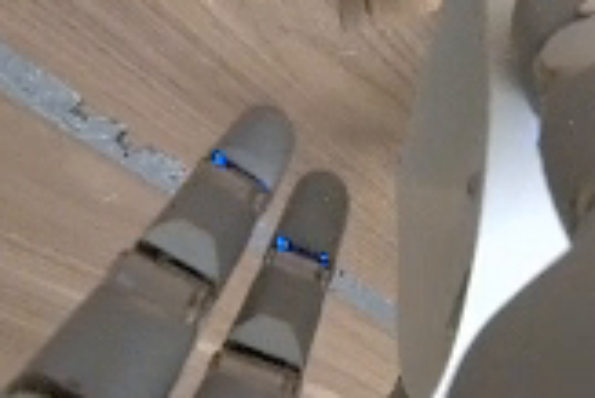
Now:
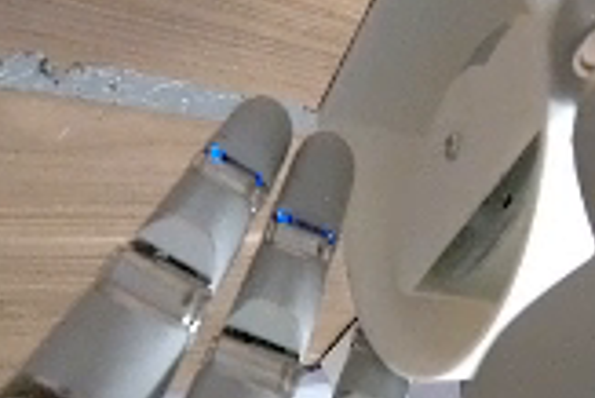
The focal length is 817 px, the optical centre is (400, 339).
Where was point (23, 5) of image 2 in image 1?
[128, 80]
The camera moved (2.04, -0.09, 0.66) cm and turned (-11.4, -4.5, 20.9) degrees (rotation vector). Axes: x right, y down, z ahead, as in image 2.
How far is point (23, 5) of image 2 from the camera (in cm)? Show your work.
Same point in image 1: (128, 80)
Lens distortion: small, but non-square pixels can throw off triangulation
Estimated depth ~ 32.4 cm
